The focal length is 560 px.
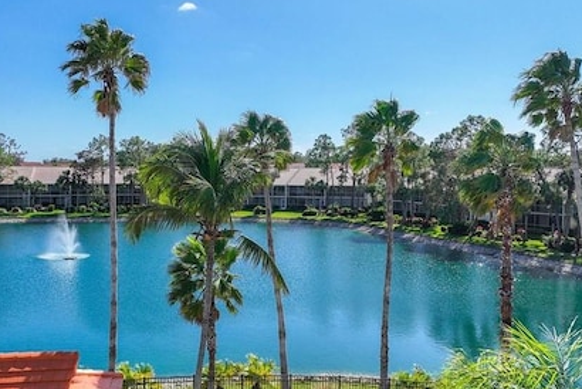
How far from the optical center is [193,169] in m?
12.3

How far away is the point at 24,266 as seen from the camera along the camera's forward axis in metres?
46.7

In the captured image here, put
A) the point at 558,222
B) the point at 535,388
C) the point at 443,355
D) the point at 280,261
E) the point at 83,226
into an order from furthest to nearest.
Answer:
the point at 83,226, the point at 558,222, the point at 280,261, the point at 443,355, the point at 535,388

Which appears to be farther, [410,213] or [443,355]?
[410,213]

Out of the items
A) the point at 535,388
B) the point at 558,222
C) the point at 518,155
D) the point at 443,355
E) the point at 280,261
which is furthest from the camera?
the point at 558,222

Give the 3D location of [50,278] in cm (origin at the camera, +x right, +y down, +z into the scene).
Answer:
(-1846, 648, 4200)

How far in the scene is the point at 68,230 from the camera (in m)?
70.4

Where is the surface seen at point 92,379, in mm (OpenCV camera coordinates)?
(-4002, 3743, 11063)

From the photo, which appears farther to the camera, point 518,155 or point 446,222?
point 446,222

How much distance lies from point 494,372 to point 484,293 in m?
37.1

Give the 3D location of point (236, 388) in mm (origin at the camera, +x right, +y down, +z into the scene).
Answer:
(-1954, 6892, 19758)

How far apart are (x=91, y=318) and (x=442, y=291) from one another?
78.7 ft

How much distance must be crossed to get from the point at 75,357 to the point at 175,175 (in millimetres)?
4206

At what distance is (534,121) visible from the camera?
18.7 metres

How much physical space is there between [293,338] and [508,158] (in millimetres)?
15113

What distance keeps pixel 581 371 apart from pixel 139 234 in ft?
31.1

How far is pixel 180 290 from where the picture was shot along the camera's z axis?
17461 millimetres

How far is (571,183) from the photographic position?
172 feet

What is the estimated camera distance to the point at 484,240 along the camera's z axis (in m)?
58.9

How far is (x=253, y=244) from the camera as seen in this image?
12.9 metres

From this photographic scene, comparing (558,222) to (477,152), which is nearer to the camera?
(477,152)

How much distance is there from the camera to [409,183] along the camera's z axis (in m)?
75.2

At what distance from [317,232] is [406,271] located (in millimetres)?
27767
